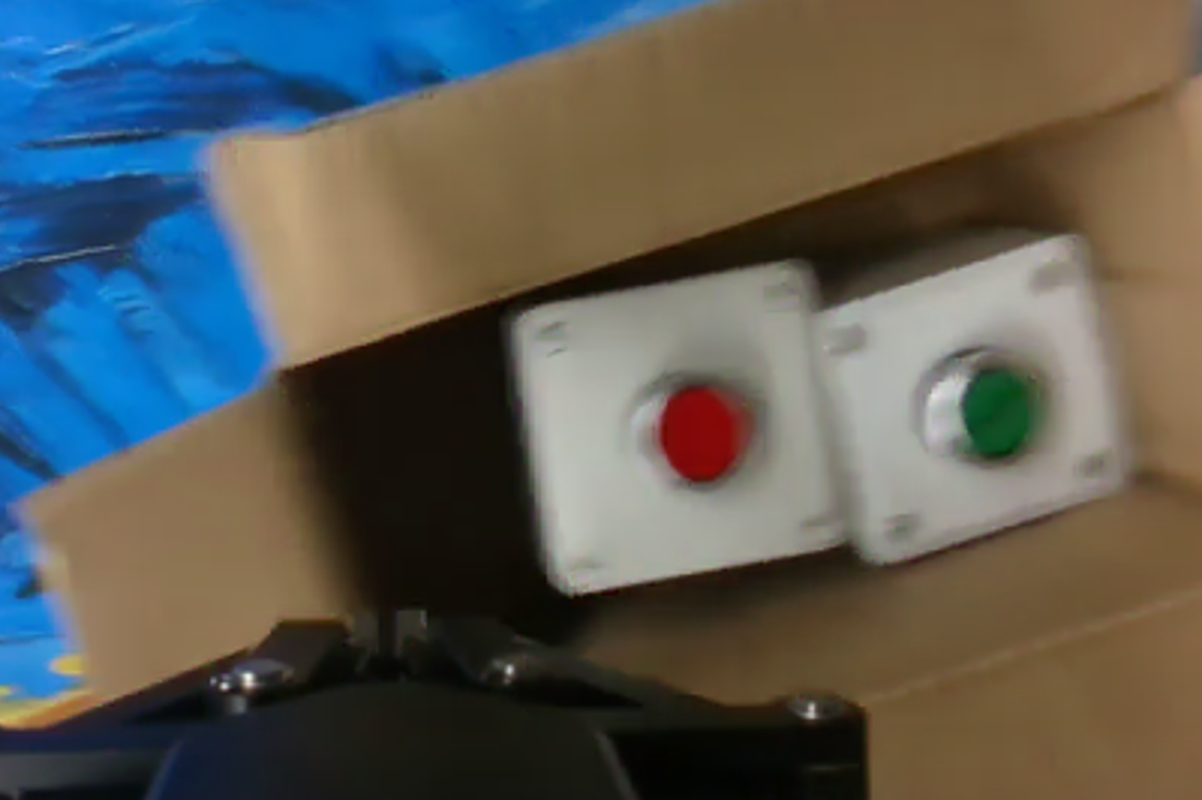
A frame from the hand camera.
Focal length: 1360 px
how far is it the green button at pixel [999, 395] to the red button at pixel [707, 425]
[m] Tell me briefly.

0.076 meters or so.

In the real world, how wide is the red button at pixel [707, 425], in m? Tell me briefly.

roughly 0.022 meters

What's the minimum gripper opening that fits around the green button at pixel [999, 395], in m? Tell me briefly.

Best guess: 0.019 meters.

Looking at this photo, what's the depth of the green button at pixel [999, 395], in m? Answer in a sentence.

That's 0.343 meters.

